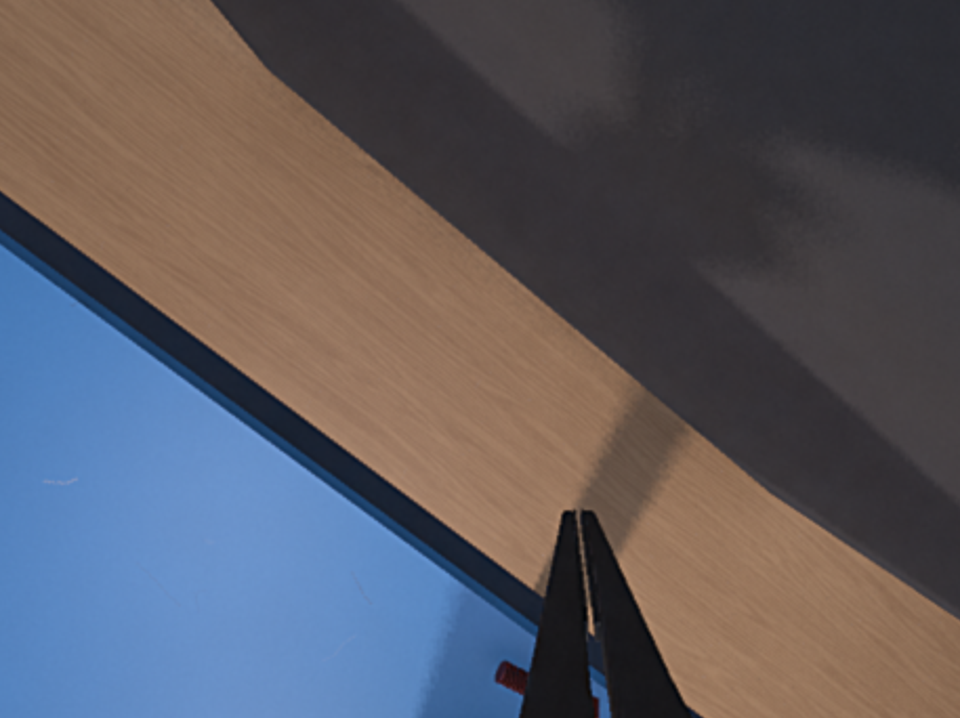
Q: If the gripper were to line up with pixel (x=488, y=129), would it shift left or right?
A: left
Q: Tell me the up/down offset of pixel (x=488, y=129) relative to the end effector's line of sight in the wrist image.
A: up: 8.5 cm
